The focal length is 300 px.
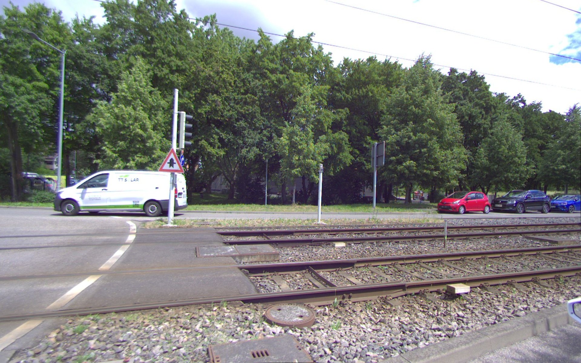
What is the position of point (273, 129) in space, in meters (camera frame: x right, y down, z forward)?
(-1.57, -4.18, 23.96)

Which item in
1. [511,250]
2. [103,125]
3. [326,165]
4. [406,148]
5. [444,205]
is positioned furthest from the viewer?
[326,165]

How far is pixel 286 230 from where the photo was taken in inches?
365

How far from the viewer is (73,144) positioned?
23.0 meters

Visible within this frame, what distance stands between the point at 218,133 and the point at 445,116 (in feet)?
52.7

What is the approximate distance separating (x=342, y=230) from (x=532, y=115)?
4379 cm

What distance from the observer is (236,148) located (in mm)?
22797

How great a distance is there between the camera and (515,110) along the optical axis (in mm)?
35341

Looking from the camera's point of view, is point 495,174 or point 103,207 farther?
point 495,174

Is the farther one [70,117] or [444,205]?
[70,117]

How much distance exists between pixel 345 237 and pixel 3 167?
31.4 m

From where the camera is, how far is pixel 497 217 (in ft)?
47.4

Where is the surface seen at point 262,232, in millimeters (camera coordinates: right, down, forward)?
(-907, 1407, 8882)

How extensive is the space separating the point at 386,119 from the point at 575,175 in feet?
70.2

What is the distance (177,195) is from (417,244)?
9307 mm

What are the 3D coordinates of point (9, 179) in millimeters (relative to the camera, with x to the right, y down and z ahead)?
(-20663, -312, 21726)

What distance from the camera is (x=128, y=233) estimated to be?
7.29m

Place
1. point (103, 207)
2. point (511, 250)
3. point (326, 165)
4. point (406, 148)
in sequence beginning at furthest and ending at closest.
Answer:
point (326, 165) → point (406, 148) → point (103, 207) → point (511, 250)

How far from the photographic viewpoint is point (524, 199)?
844 inches

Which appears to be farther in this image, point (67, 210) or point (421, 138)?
point (421, 138)

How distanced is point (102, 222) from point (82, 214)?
2909mm

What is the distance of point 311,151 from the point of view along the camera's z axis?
19753 mm

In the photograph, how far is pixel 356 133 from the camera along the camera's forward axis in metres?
28.0
